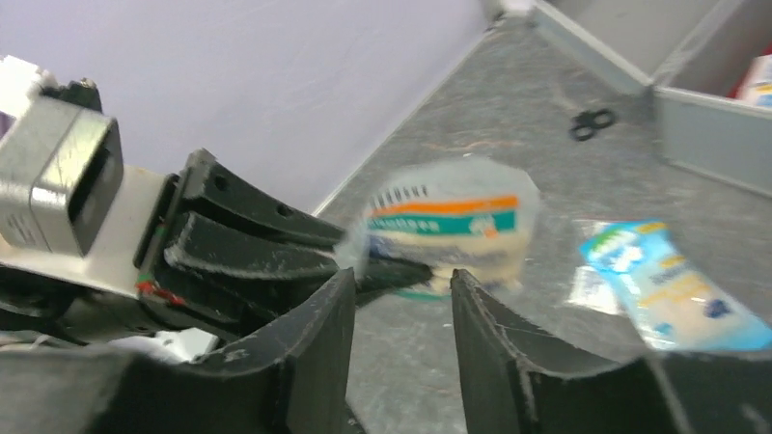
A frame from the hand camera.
**how far sideways is the packet located at (689,317) from the tool tip
1. left 269 millimeters
2. right 269 millimeters**
2

**Estimate how much forward motion is left before the fingertips come level with the packet located at (689,317).
1. 71 millimeters
2. 146 millimeters
3. 102 millimeters**
3

